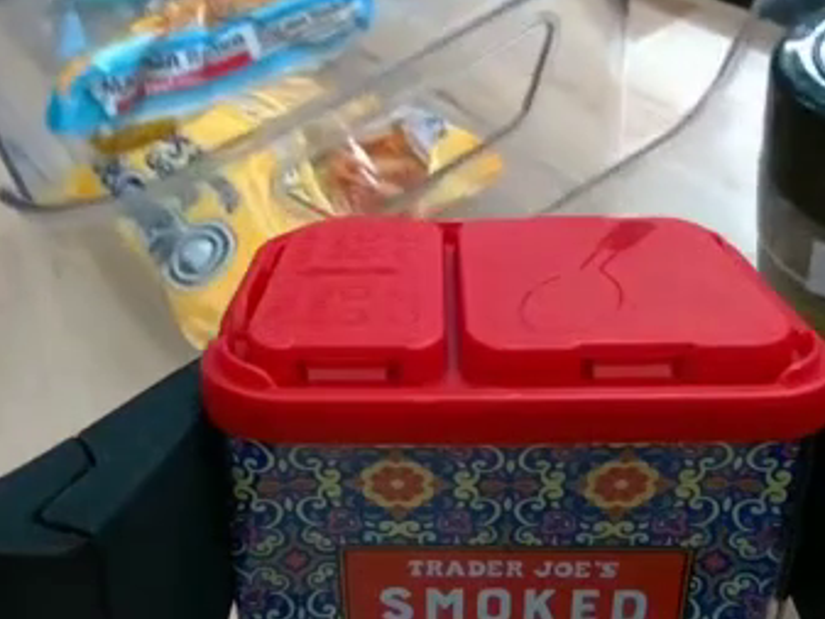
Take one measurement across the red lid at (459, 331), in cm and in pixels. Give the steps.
Actual size ≈ 6.1 cm
Edge pixels: (221, 331), (811, 331)
Size in the image = 811 − 221 = 590 px
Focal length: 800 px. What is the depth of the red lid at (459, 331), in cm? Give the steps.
Depth = focal length × actual size ÷ size in the image = 800 × 6.1 ÷ 590 = 8.3 cm
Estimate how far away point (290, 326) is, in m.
0.08
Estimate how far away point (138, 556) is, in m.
0.07
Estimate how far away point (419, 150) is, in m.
0.26
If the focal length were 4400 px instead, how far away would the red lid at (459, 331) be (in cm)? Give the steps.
Depth = focal length × actual size ÷ size in the image = 4400 × 6.1 ÷ 590 = 45.5 cm
